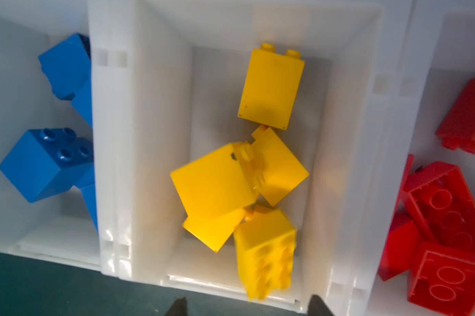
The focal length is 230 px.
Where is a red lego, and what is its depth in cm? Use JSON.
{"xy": [451, 277], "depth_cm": 14.6}
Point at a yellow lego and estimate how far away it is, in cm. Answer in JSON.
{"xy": [274, 74], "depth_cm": 13.7}
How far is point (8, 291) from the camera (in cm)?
24.7
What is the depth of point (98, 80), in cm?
10.7
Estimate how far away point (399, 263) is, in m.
0.17
